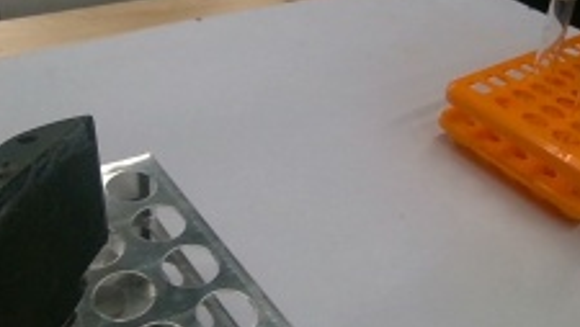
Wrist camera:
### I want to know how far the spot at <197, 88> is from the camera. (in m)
0.425 m or so.

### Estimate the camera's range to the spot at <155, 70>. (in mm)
438 mm from the camera.

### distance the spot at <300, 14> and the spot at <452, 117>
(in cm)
The distance is about 23.0 cm.

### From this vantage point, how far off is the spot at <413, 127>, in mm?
420 mm from the camera.

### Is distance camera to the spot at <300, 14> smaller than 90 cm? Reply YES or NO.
YES.

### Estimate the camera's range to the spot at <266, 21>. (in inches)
Approximately 21.1 in.

